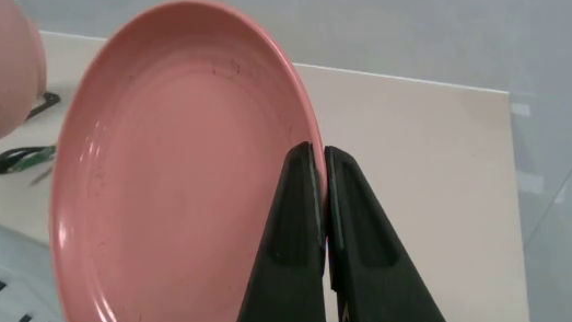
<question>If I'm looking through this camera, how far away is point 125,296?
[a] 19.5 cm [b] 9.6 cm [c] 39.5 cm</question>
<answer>a</answer>
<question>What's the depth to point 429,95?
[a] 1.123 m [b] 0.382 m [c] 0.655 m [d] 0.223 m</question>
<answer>c</answer>
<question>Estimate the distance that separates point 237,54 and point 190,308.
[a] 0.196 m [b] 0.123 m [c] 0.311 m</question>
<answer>b</answer>
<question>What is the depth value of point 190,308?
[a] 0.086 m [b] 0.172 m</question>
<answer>b</answer>
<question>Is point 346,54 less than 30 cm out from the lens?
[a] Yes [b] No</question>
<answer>b</answer>
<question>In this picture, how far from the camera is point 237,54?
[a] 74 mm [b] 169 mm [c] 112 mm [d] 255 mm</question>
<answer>b</answer>
